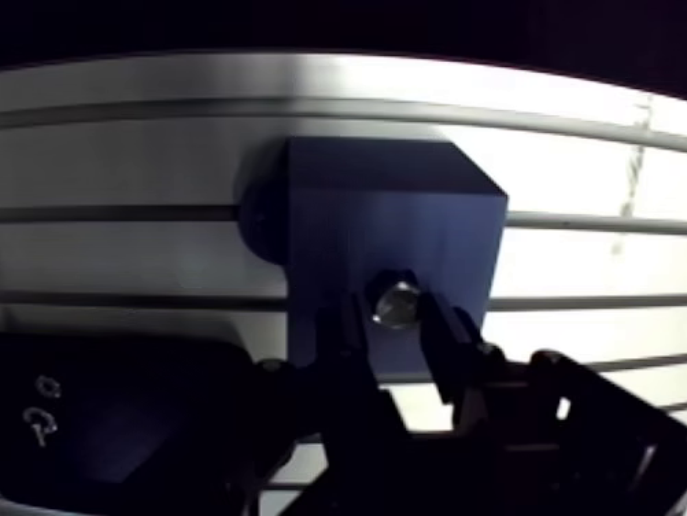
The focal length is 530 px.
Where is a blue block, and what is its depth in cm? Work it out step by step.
Position in the image: (396, 205)
Endpoints: (287, 251), (499, 246)
Size in pixels = √((499 − 287)² + (251 − 246)²) = 212 px
True size ≈ 7.2 cm
Depth = focal length × true size / size in pixels = 530 × 7.2 / 212 = 18.0 cm
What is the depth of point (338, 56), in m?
0.21
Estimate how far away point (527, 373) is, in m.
0.12
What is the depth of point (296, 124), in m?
0.22
